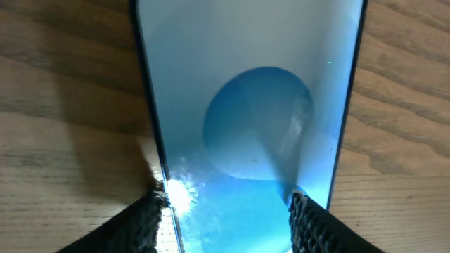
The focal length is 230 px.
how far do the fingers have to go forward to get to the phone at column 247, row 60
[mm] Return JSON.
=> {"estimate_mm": 8}
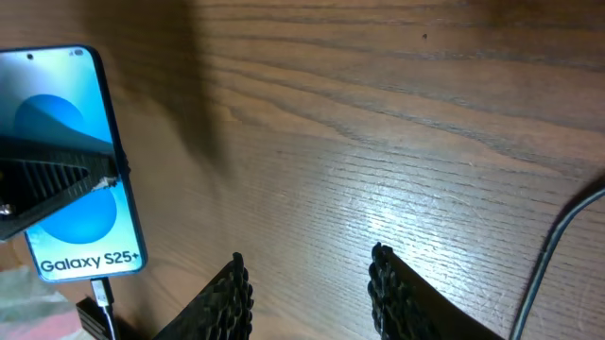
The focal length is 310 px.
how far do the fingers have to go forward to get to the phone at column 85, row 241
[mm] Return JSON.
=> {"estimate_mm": 98}
